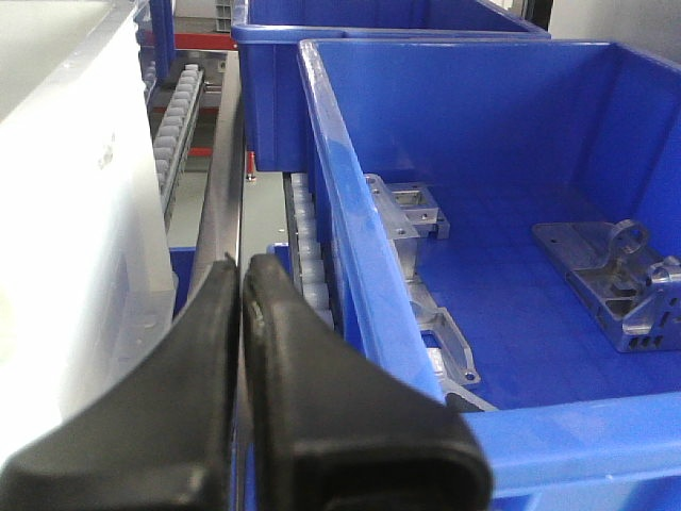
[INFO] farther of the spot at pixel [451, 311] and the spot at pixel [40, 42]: spot at pixel [451, 311]
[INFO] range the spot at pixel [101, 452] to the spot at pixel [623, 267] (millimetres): 471
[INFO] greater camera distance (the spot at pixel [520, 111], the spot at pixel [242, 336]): spot at pixel [520, 111]
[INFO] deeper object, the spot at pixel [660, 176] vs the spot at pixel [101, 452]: spot at pixel [660, 176]
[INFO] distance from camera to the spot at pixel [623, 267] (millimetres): 445
